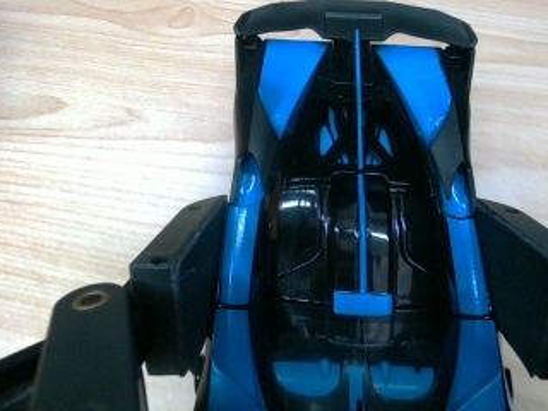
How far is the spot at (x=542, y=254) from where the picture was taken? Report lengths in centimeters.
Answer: Approx. 6.5 cm
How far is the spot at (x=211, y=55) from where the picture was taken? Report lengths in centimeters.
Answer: Approx. 17.7 cm
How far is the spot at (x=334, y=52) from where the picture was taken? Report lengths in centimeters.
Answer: Approx. 9.9 cm
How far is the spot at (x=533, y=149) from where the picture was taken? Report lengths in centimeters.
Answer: Approx. 14.2 cm
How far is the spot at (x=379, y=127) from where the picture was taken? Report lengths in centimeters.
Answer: Approx. 9.5 cm
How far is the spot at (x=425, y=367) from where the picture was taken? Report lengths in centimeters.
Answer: Approx. 7.8 cm
